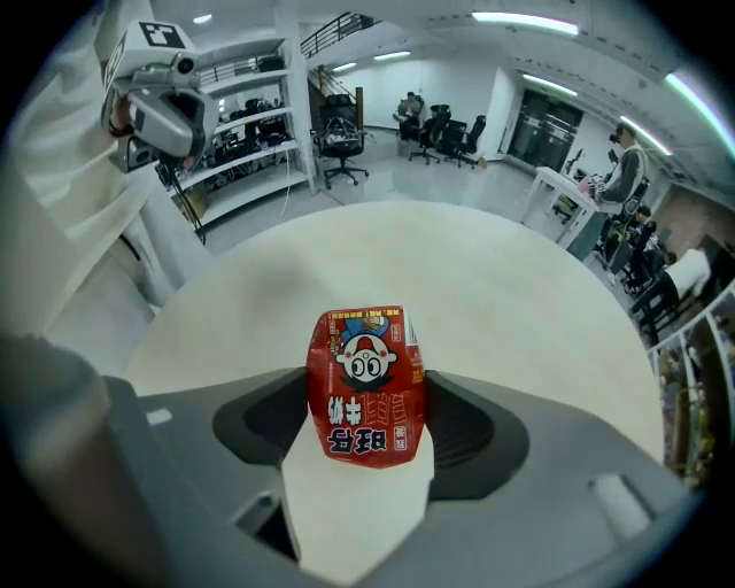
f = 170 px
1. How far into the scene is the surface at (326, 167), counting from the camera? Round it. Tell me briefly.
Around 2.4 meters.
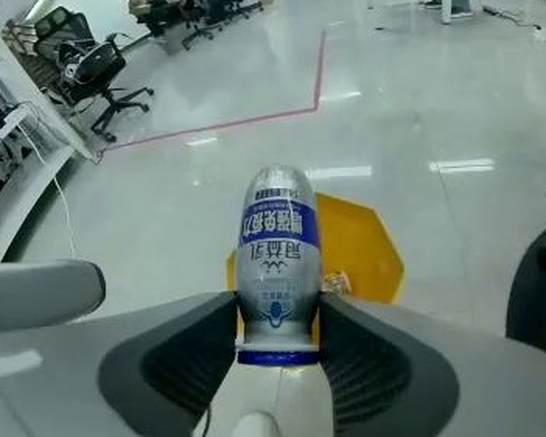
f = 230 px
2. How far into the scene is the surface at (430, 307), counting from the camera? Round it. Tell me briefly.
Around 0.4 meters.
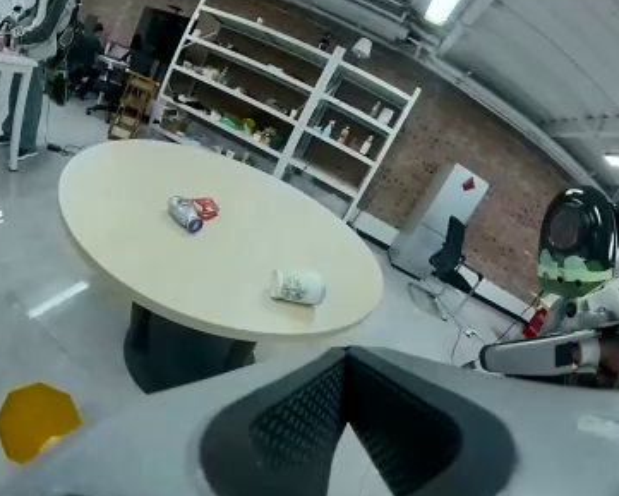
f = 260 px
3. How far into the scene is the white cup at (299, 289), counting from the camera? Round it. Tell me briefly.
Around 0.5 meters.
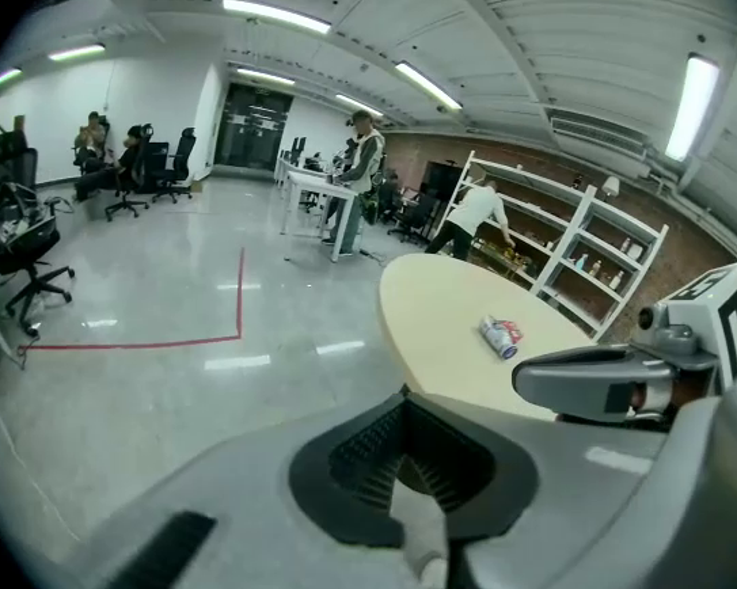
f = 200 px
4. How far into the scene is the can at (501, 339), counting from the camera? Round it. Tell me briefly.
Around 0.3 meters.
